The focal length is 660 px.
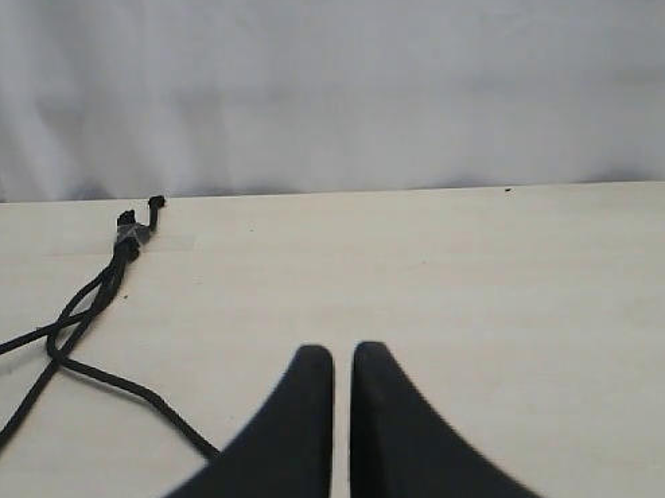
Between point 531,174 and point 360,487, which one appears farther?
point 531,174

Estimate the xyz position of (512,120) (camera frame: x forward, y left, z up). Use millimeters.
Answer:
(704, -190, 136)

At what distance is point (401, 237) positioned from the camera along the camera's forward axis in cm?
63.9

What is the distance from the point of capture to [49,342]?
0.507m

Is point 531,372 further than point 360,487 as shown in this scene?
Yes

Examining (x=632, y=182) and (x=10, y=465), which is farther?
(x=632, y=182)

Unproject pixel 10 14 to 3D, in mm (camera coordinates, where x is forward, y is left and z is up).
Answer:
(681, 333, 243)

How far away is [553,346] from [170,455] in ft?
0.892

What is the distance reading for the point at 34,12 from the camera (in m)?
0.679

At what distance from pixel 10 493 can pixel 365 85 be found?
492 millimetres

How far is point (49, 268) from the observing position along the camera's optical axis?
624 millimetres

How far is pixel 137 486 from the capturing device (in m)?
0.386

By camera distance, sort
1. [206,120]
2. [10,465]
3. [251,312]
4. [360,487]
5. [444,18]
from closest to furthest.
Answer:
[360,487], [10,465], [251,312], [444,18], [206,120]

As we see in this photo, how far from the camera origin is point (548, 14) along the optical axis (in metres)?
0.651

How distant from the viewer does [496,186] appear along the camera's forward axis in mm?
738

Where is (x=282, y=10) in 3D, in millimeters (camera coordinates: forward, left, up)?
(664, 51, 240)

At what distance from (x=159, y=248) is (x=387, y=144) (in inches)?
10.52

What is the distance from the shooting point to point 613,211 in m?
0.664

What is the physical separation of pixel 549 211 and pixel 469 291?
17.8 cm

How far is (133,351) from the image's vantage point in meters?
0.499

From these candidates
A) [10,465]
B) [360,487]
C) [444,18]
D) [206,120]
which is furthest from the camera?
[206,120]

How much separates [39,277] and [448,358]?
0.380 metres

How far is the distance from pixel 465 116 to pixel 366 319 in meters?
0.293
